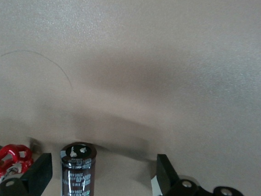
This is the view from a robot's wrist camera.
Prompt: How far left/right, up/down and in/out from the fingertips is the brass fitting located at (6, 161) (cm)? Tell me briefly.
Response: 7.5 centimetres left, 1.4 centimetres up and 2.6 centimetres back in the hand's frame.

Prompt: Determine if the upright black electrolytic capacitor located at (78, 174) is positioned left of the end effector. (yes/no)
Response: Yes.

